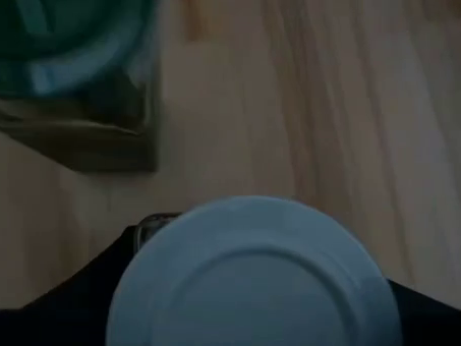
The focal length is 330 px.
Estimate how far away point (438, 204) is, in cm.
17.4
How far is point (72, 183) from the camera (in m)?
0.16
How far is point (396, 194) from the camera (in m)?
0.17
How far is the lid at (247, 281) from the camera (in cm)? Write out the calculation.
Actual span ~ 4.1 cm
Edges: (120, 282), (385, 281)
Span in the image = sqrt((385 - 120)**2 + (282 - 281)**2) = 265 px
Distance from the camera = focal length * actual span / span in the image = 330 * 4.1 / 265 = 5.1 cm
